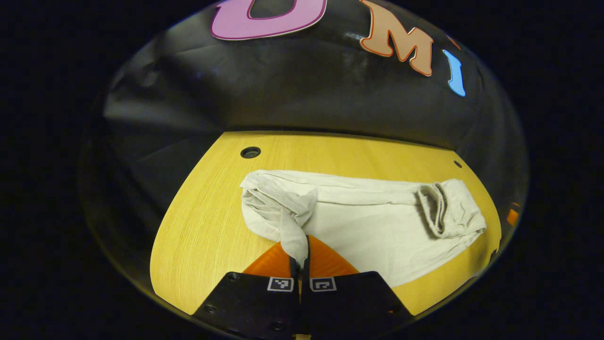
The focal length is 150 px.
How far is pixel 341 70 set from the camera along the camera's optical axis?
0.30 metres

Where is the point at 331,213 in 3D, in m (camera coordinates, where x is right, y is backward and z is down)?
(0.051, -0.236, 0.076)

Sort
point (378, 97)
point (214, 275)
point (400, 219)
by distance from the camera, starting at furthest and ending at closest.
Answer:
point (378, 97), point (400, 219), point (214, 275)

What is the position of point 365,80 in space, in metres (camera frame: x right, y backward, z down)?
(0.178, -0.316, -0.288)

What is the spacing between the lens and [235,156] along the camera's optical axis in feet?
1.23

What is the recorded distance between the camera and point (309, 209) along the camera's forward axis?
0.23 m

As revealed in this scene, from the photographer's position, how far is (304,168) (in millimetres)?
353

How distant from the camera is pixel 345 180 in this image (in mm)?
285

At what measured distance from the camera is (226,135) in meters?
0.45

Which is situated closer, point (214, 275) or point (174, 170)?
point (214, 275)

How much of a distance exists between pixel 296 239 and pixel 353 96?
0.43m

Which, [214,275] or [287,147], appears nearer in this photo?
[214,275]

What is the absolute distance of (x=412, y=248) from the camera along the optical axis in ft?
0.57

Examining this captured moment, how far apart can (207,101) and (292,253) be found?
44.8 cm

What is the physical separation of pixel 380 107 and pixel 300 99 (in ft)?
0.83

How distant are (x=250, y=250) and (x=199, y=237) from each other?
0.10 metres

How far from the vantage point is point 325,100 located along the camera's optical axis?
1.251ft

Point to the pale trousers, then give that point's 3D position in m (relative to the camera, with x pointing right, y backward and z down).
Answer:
(378, 226), at (0.128, -0.213, 0.101)
